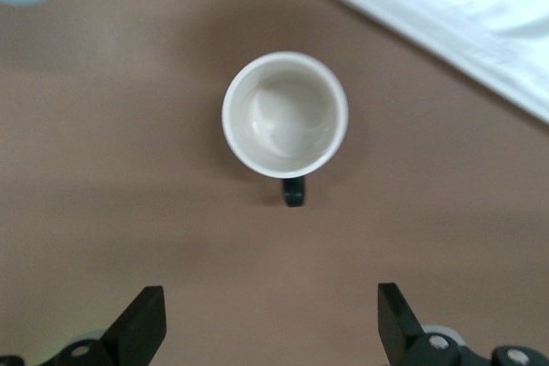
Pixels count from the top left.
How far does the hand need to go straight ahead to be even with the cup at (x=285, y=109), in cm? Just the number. 17.3
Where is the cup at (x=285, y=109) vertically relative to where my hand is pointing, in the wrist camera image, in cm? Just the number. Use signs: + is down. -8.3
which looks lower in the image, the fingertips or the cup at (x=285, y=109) the fingertips
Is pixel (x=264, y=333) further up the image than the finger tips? no
